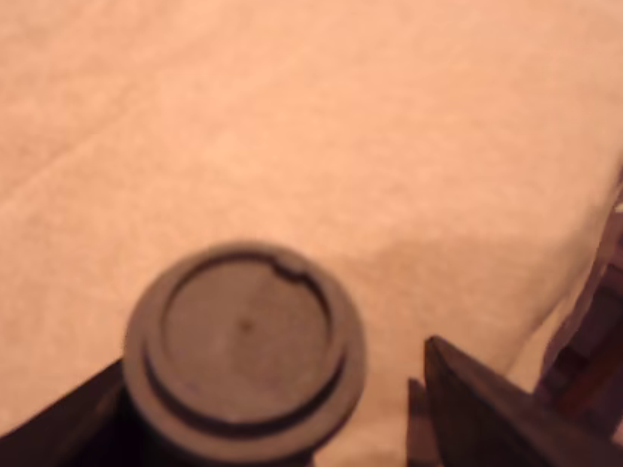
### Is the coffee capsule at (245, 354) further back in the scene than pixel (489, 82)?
no

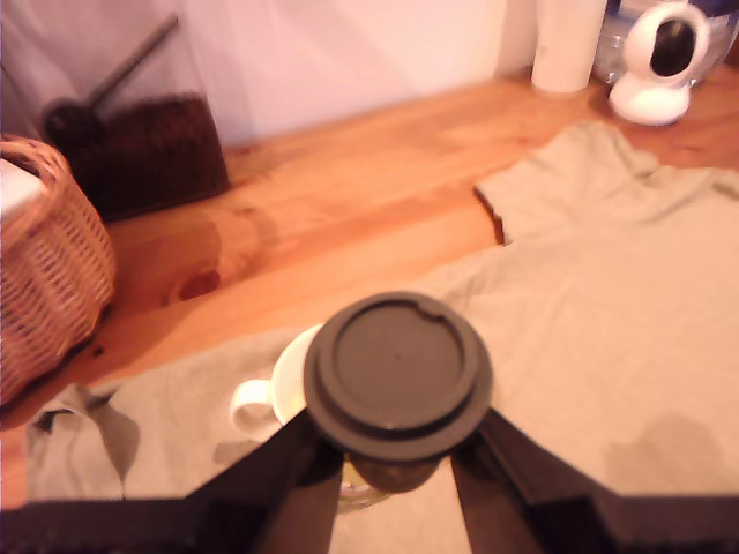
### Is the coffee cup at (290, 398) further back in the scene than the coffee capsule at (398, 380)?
yes

